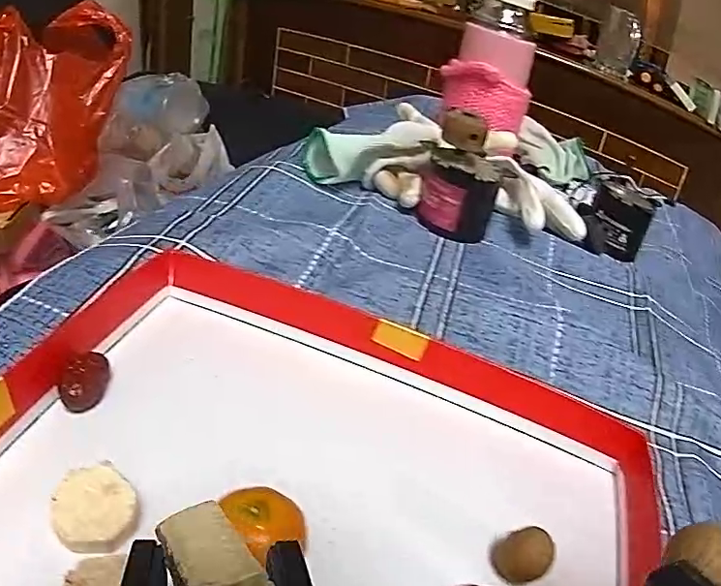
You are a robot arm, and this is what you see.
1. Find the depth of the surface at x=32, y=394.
20.6 cm
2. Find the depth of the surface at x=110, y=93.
71.8 cm
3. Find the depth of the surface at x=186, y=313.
29.3 cm
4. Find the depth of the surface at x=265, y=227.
37.5 cm
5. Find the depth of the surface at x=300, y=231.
37.8 cm
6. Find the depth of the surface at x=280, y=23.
133.8 cm
